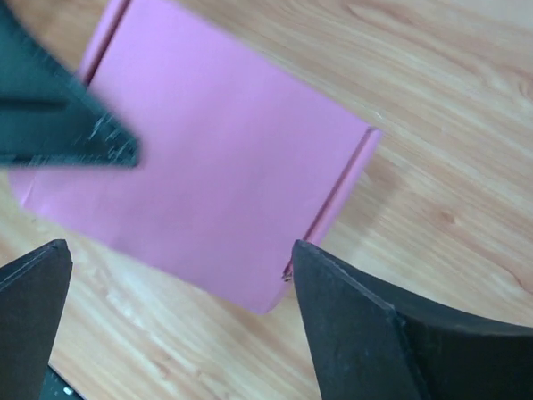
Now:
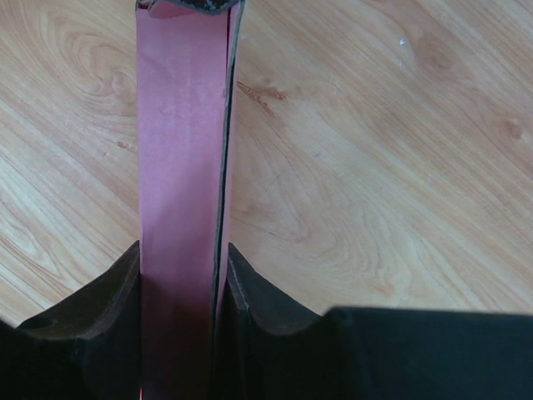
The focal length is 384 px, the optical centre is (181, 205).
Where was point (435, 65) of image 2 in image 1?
[383, 181]
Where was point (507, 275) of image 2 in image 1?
hidden
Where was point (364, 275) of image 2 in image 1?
hidden
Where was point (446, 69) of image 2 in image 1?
[391, 182]
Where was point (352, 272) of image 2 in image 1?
hidden
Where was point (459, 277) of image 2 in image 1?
hidden
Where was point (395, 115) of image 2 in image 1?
[364, 213]
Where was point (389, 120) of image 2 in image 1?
[360, 216]
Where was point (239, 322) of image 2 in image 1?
on the gripper
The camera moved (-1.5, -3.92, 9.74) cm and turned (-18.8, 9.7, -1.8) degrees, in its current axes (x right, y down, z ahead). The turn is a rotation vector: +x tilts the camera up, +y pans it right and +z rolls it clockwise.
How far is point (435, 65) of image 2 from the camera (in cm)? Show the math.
Same point in image 1: (383, 181)
Lens distortion: small
With the camera's turn undone = (383, 181) rotated by (18.8, -9.7, 1.8) degrees = (320, 59)
Shift in x = 320 - 435 = -115 px
Pixels from centre = 320 - 181 = 139 px
Depth = (focal length * move right - pixels from centre * move ahead) / shift = (384 * (-1.5) - 139 * 9.74) / (-115) = (-576 - 1353.86) / (-115) = -1929.86 / (-115) = 16.8 cm
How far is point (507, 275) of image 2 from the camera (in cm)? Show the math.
Same point in image 1: hidden, so can't triangulate
Estimated depth ≈ 18.0 cm
